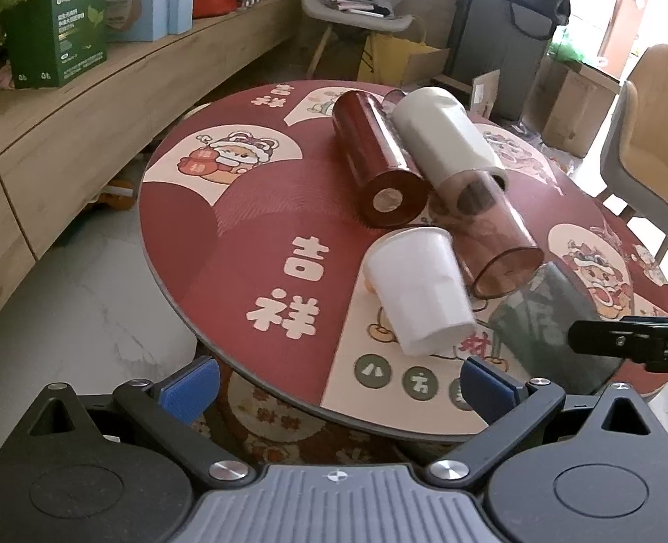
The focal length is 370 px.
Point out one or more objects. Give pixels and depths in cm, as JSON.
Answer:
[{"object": "white cup", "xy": [417, 289], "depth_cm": 21.9}]

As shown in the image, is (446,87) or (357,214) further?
(446,87)

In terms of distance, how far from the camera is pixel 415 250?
0.744 ft

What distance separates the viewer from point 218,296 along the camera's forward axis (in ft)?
0.83

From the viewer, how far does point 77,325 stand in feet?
2.23

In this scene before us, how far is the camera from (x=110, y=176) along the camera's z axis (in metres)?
0.69

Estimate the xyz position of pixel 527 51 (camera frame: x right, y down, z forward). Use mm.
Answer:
(901, -1026, 1356)

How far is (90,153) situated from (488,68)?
164.6cm

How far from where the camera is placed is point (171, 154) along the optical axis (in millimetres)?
364

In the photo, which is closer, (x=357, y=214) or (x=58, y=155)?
(x=357, y=214)

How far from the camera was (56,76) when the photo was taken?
0.46 metres

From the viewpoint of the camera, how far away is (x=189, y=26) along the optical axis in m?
0.75

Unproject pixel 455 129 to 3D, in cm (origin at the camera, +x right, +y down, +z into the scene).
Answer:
(11.8, -13.7, 33.2)

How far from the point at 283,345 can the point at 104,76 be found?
66.8cm

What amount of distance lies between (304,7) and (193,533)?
159.2cm

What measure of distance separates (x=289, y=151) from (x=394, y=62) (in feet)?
4.32

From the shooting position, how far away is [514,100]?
1561 mm

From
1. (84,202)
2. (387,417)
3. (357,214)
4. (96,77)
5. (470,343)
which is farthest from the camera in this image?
(84,202)
